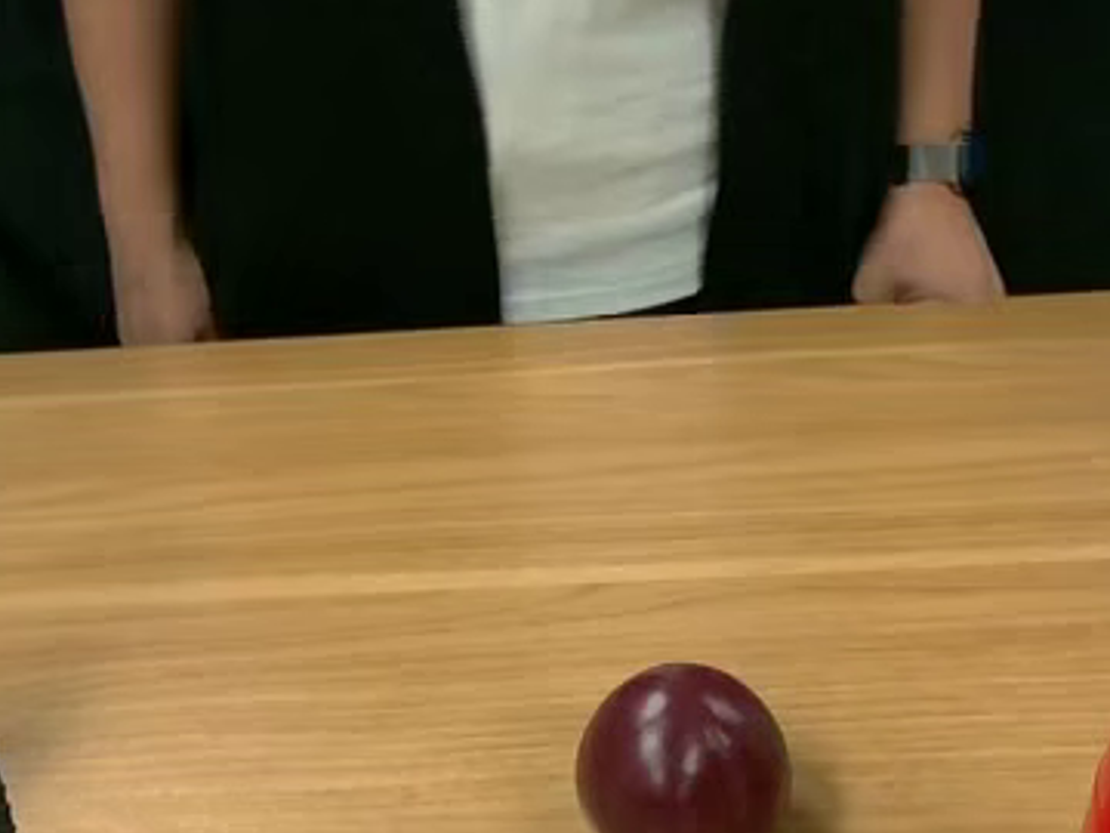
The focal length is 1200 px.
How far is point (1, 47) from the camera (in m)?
0.75
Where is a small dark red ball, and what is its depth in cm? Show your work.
Pixel: (682, 757)
Edges: (596, 829), (770, 712)
Size in pixels = √((770 − 596)² + (829 − 712)²) = 210 px
Real size ≈ 5.2 cm
Distance from the camera = focal length × real size ÷ size in pixels = 1200 × 5.2 ÷ 210 = 29.7 cm
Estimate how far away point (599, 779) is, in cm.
29.5
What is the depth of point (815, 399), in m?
0.53
